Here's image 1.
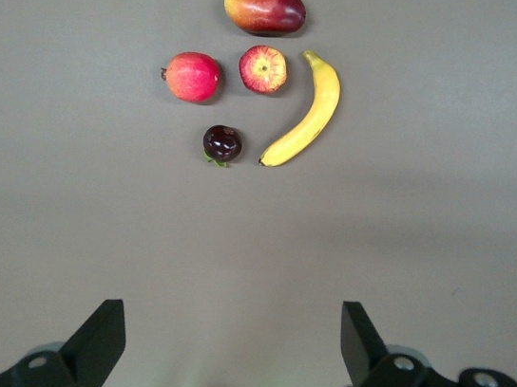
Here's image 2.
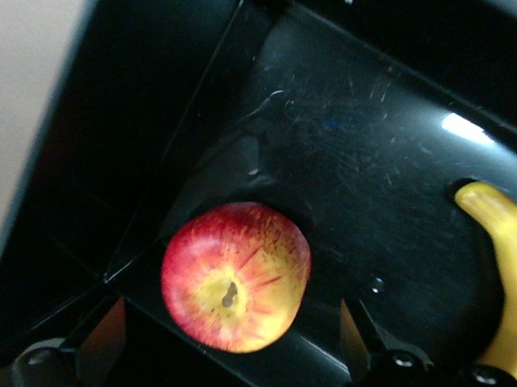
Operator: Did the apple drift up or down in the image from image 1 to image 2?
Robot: down
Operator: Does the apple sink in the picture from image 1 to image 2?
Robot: yes
